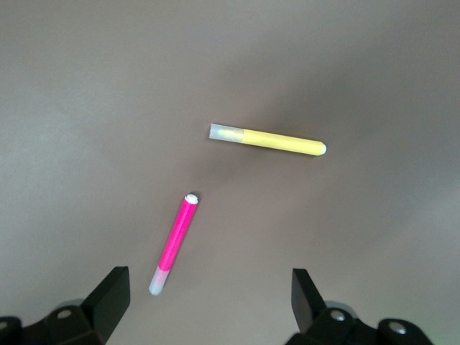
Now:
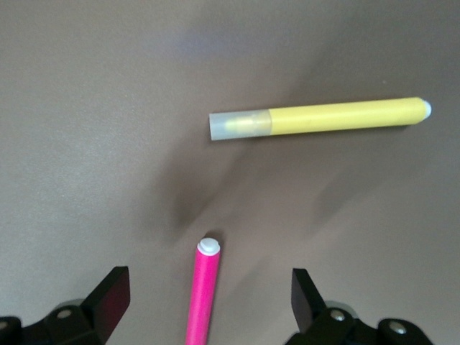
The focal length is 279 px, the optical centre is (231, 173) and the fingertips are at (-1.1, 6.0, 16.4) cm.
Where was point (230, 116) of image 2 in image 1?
[222, 127]
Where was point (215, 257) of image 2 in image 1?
[194, 206]
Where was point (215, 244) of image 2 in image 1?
[195, 198]
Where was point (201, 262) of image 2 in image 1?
[185, 205]
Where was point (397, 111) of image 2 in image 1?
[309, 146]
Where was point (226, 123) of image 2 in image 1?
[219, 131]
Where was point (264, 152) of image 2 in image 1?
[235, 151]
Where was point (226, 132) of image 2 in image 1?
[218, 135]
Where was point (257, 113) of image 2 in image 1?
[237, 129]
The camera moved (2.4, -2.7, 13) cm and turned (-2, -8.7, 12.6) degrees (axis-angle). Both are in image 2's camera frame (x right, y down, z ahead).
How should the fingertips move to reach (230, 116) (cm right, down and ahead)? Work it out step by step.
In image 1: (222, 127)
Lens distortion: small
Without the rotation = (222, 127) rotated by (2, 8.7, -12.6) degrees = (253, 115)
Disparity in x = 253 - 230 = 23 px
Pixels from centre = 253 - 231 = 22 px
Depth = (focal length * move right - pixels from centre * move ahead) / disparity = (279 * 2.4 - 22 * 13) / 23 = (669.6 - 286) / 23 = 383.6 / 23 = 16.7 cm
Right of the camera = (x - centre x) * depth / focal length = (230 - 231) * 16.7 / 279 = -0.1 cm
Down from the camera = (y - centre y) * depth / focal length = (116 - 173) * 16.7 / 279 = -3.4 cm
From the fingertips = (right, down, depth) - fingertips = (-0.1, -3.4, 16.7) - (-1.1, 6.0, 16.4) = (1.0, -9.4, 0.3) cm
Between the fingers? no
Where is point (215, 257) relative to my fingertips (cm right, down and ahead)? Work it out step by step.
In image 1: (194, 206)
Lens distortion: small
Without the rotation = (194, 206) rotated by (2, 8.7, -12.6) degrees = (243, 199)
Disparity in y = 199 - 257 = -58 px
Pixels from centre = 199 - 173 = 26 px
Depth = (focal length * move down - pixels from centre * move ahead) / disparity = (279 * (-2.7) - 26 * 13) / (-58) = (-753.3 - 338) / (-58) = -1091.3 / (-58) = 18.8 cm
Right of the camera = (x - centre x) * depth / focal length = (215 - 231) * 18.8 / 279 = -1.1 cm
Down from the camera = (y - centre y) * depth / focal length = (257 - 173) * 18.8 / 279 = 5.7 cm
From the fingertips = (right, down, depth) - fingertips = (-1.1, 5.7, 18.8) - (-1.1, 6.0, 16.4) = (0.0, -0.3, 2.4) cm
Between the fingers? no
